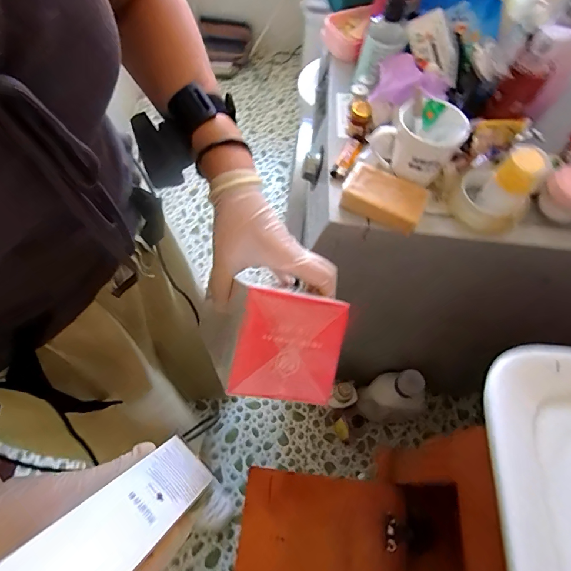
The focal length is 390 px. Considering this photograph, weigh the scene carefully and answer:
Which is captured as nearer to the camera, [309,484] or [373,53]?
[373,53]

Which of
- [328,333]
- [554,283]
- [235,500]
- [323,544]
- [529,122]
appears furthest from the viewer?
[235,500]

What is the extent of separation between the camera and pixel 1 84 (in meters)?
0.18

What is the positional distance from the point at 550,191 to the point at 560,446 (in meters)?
0.32

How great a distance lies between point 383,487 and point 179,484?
1.988 feet

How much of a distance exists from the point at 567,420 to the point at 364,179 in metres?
0.34

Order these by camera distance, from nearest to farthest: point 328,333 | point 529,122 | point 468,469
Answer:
point 328,333, point 468,469, point 529,122

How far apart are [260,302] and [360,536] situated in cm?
67.6

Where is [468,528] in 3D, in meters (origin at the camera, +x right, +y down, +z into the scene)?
(0.218, 0.289, 0.484)

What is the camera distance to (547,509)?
0.35m

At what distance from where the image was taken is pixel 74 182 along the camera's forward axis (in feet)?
0.80

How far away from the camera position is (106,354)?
43.7 centimetres

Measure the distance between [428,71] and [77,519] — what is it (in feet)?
2.05

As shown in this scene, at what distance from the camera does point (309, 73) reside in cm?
120.6

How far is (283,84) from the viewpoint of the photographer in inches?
69.35

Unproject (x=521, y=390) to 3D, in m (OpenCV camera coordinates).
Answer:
(0.230, 0.102, 0.394)

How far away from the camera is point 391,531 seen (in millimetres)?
753

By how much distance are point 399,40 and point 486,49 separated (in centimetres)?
11.7

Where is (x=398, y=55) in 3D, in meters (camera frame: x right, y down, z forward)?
(0.160, -0.327, 0.550)

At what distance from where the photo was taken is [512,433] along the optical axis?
1.246 feet

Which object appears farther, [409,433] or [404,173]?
[409,433]

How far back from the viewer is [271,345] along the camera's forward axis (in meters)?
0.29

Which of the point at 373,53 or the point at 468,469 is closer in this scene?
the point at 468,469
